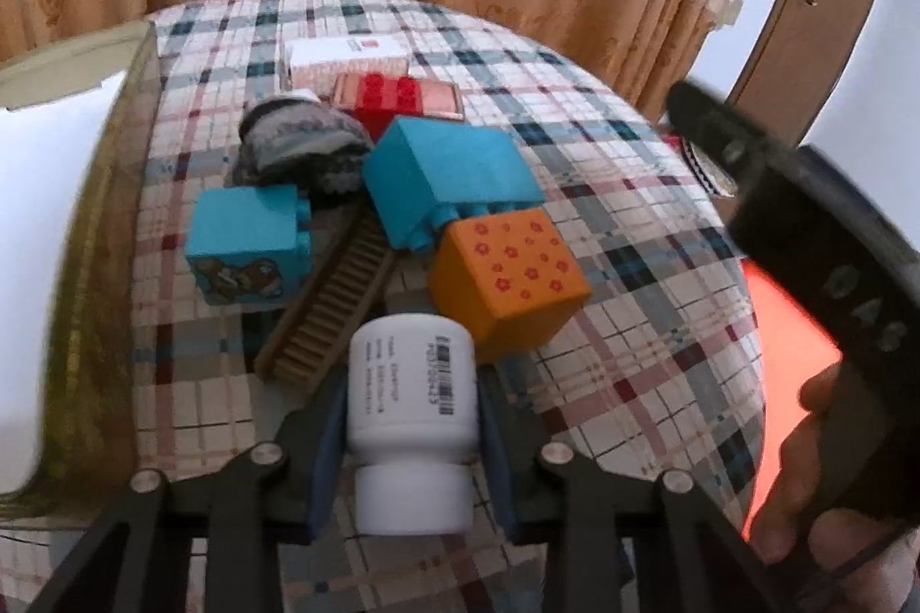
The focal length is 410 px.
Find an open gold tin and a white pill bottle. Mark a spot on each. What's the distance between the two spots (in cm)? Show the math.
Open gold tin: at (102, 216), depth: about 11.2 cm
White pill bottle: at (409, 351), depth: about 9.9 cm
Offset across the image: about 11.4 cm
Depth offset = 11.2 - 9.9 = 1.3 cm
Straight-line distance = sqrt(offset across the image^2 + depth offset^2) = sqrt(11.4^2 + 1.3^2) = 11.5 cm
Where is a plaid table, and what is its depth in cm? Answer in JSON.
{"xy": [624, 351], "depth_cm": 15.0}
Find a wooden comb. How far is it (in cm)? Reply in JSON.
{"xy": [332, 310], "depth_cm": 13.6}
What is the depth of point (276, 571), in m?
0.054
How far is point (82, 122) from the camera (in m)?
0.185
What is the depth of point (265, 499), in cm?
6.6
